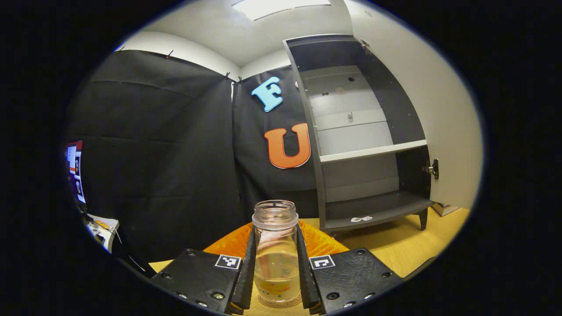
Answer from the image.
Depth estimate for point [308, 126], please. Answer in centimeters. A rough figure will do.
33 cm
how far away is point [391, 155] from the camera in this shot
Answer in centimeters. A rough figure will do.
45 cm
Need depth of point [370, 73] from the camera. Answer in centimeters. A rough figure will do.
43 cm
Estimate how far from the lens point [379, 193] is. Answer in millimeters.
456 mm
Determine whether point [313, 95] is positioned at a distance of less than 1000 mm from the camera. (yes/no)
Yes
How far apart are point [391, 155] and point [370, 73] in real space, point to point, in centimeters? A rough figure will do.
43 cm
